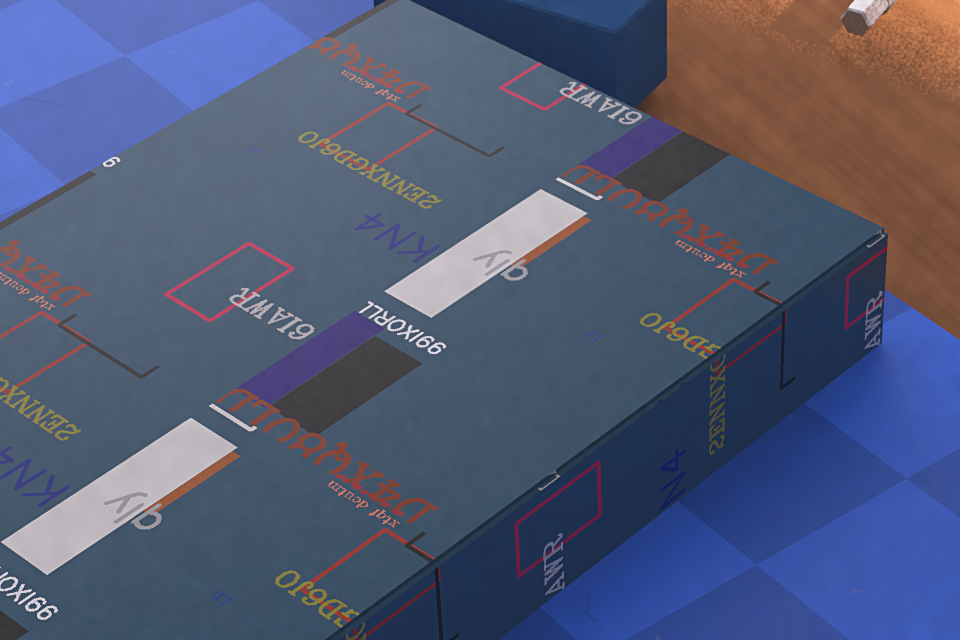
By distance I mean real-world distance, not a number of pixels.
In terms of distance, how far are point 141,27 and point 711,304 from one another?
0.191 meters

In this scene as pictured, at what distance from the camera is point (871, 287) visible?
532 mm

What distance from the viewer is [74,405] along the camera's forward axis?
498mm

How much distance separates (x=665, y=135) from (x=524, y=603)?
113 millimetres

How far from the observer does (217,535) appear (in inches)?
18.47

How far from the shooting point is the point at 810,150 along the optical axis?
60.2cm

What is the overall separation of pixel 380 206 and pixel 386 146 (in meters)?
0.020

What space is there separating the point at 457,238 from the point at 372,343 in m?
0.034

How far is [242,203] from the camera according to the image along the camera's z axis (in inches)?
21.40

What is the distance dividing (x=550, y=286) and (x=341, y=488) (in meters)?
0.065

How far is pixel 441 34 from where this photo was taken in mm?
588

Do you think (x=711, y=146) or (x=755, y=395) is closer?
(x=755, y=395)

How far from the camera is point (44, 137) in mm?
613

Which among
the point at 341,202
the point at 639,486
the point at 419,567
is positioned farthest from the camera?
the point at 341,202

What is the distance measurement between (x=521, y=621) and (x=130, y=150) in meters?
0.135

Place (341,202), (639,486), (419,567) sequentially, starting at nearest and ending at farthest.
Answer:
(419,567), (639,486), (341,202)

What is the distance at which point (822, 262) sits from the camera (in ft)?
1.709

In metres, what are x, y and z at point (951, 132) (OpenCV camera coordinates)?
(0.101, -0.040, 0.604)

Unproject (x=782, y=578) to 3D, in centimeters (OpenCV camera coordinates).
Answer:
(5.3, 4.5, 49.4)

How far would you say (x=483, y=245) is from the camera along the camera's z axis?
529mm

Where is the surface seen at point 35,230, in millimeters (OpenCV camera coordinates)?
(-85, -17, 539)

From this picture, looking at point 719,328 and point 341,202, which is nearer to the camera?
point 719,328
